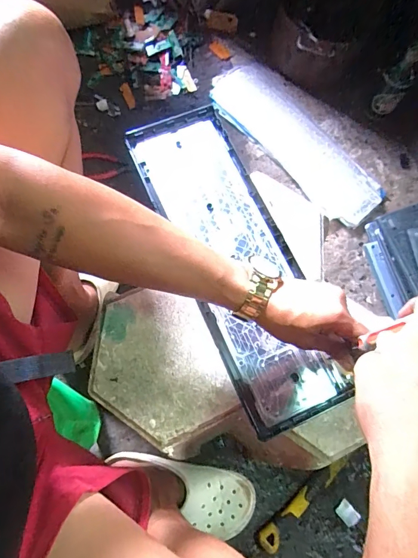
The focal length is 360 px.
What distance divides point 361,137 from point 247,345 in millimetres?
657

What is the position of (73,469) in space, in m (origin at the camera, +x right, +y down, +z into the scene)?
(-0.155, 0.218, 0.416)

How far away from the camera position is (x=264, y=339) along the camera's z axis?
0.464 m

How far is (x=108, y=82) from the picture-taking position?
33.94 inches

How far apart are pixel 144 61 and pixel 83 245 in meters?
0.752

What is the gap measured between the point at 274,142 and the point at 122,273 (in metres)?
0.640

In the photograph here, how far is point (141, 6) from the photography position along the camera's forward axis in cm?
90.2

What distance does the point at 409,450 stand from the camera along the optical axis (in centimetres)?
17.5

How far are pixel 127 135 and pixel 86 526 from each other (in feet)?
1.618

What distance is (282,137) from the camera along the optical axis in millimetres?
846

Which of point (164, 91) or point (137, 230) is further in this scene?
point (164, 91)

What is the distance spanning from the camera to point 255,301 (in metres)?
0.368

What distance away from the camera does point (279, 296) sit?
37.3 centimetres

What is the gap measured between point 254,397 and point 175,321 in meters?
0.136

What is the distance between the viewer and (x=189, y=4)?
86.1 centimetres

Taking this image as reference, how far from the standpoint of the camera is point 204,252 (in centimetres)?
35.0

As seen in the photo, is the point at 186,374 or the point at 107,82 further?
the point at 107,82

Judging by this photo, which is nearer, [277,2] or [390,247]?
[390,247]

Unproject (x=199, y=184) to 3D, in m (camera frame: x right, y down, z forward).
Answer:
(-0.014, -0.138, 0.533)

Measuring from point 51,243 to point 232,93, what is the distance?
73.4cm

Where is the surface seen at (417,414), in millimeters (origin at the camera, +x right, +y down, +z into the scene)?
(106, 69, 184)

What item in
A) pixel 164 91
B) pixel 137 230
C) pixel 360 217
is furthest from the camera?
pixel 164 91

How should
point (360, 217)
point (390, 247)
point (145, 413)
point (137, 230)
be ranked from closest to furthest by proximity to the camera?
point (137, 230) → point (145, 413) → point (390, 247) → point (360, 217)
